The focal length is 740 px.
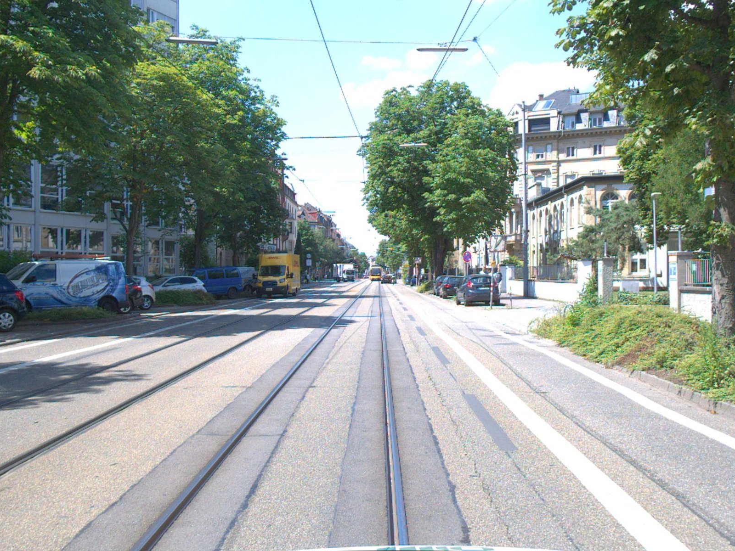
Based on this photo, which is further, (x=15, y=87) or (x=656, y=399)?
(x=15, y=87)

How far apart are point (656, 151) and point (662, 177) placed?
2657cm

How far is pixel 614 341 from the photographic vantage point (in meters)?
13.6

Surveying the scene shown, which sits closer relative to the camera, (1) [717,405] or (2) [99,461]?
(2) [99,461]

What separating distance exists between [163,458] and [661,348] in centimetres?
869

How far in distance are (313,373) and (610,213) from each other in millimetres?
39736

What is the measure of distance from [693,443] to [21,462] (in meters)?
5.87

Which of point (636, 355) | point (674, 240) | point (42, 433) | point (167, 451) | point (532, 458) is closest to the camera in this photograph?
point (532, 458)

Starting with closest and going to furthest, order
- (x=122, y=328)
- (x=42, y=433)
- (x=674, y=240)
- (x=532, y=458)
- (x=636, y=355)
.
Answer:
(x=532, y=458) → (x=42, y=433) → (x=636, y=355) → (x=122, y=328) → (x=674, y=240)

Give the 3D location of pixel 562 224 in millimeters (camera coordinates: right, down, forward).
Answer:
(16196, -4006, 61051)

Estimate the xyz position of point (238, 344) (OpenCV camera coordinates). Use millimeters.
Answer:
(-2788, 1410, 16150)

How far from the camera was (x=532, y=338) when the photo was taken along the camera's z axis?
18.5 m

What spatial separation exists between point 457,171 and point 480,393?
1341 inches

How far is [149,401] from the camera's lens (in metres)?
8.90

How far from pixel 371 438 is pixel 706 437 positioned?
10.5 ft

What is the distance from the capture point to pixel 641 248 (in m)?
47.4

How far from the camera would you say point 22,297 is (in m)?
19.8

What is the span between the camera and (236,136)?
151ft

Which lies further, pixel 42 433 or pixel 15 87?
pixel 15 87

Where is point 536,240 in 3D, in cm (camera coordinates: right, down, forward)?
(1599, -314, 6942)

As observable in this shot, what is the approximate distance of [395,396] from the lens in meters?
9.31

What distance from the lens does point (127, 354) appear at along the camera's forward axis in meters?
14.1

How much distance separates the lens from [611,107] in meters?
12.2
